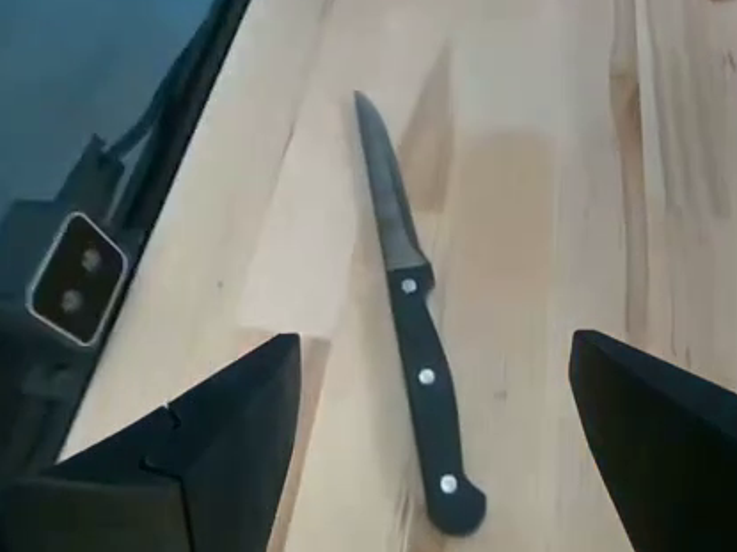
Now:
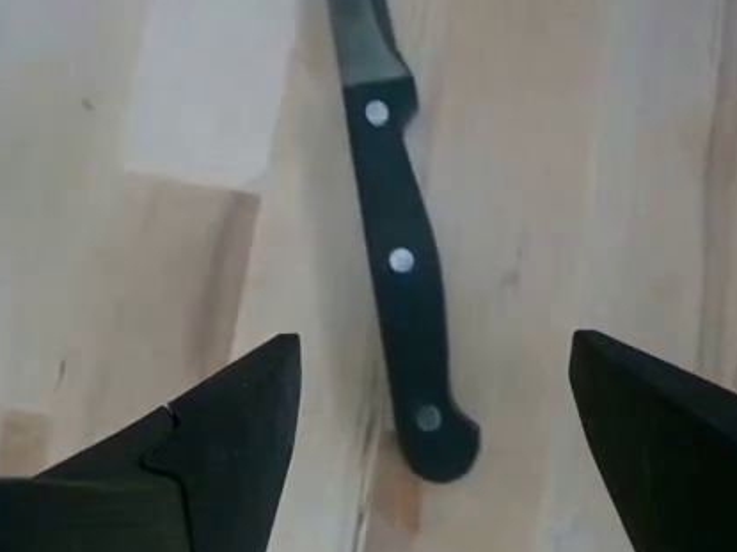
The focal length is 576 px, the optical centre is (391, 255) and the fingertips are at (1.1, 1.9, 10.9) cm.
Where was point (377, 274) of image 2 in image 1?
[410, 387]
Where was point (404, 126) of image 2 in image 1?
[426, 294]
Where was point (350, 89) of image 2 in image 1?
[391, 272]
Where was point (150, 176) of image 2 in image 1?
[257, 329]
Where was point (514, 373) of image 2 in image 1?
[508, 460]
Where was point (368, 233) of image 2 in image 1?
[404, 362]
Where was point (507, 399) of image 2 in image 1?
[504, 479]
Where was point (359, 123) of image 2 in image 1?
[397, 292]
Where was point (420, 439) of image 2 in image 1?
[442, 501]
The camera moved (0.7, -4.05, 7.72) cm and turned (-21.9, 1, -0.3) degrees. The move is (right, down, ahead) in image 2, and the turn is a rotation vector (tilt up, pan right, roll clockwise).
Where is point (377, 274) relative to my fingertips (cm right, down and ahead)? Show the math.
Match in image 1: (410, 387)
Lens distortion: small
Without the rotation = (410, 387) rotated by (21.9, -1, 0.3) degrees = (400, 164)
Disparity in y = 164 − 274 = -110 px
Pixels from centre = 164 − 255 = -91 px
Depth = (focal length × move down − pixels from centre × move ahead) / disparity = (576 × (-4.05) − (-91) × 7.72) / (-110) = (-2332.8 − (-702.52)) / (-110) = -1630.28 / (-110) = 14.8 cm
Right of the camera = (x − centre x) × depth / focal length = (377 − 391) × 14.8 / 576 = -0.4 cm
Down from the camera = (y − centre y) × depth / focal length = (274 − 255) × 14.8 / 576 = 0.5 cm
Offset = (right, down, depth) − fingertips = (-0.4, 0.5, 14.8) − (1.1, 1.9, 10.9) = (-1.5, -1.4, 3.9) cm
Between the fingers? no
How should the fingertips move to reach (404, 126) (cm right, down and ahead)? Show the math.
Match in image 1: (426, 294)
Lens distortion: small
Without the rotation = (426, 294) rotated by (21.9, -1, 0.3) degrees = (418, 68)
Disparity in y = 68 − 126 = -58 px
Pixels from centre = 68 − 255 = -187 px
Depth = (focal length × move down − pixels from centre × move ahead) / disparity = (576 × (-4.05) − (-187) × 7.72) / (-58) = (-2332.8 − (-1443.64)) / (-58) = -889.16 / (-58) = 15.3 cm
Right of the camera = (x − centre x) × depth / focal length = (404 − 391) × 15.3 / 576 = 0.3 cm
Down from the camera = (y − centre y) × depth / focal length = (126 − 255) × 15.3 / 576 = -3.4 cm
Offset = (right, down, depth) − fingertips = (0.3, -3.4, 15.3) − (1.1, 1.9, 10.9) = (-0.8, -5.3, 4.4) cm
Between the fingers? no
